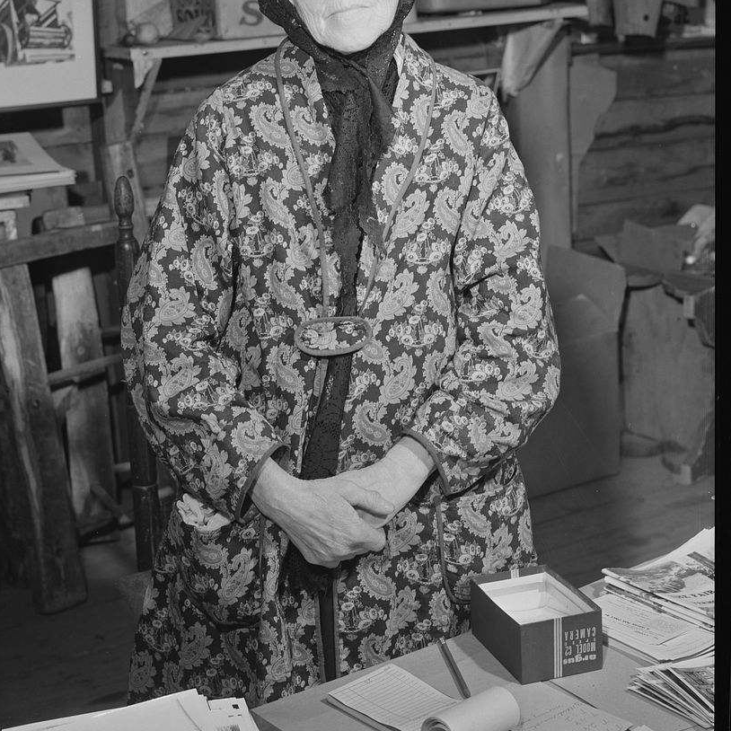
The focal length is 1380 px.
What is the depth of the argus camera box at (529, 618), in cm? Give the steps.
Edges: (470, 625), (602, 625)
Actual span across the line of sight ~ 17.7 cm
Span in the image = 602 - 470 = 132 px
Distance from the camera = focal length * actual span / span in the image = 1380 * 17.7 / 132 = 185.0 cm
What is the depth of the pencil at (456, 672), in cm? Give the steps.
Edges: (439, 640), (468, 698)
Actual span across the line of sight ~ 8.7 cm
Span in the image = sqrt((468 - 439)**2 + (698 - 640)**2) = 65 px
Distance from the camera = focal length * actual span / span in the image = 1380 * 8.7 / 65 = 184.7 cm
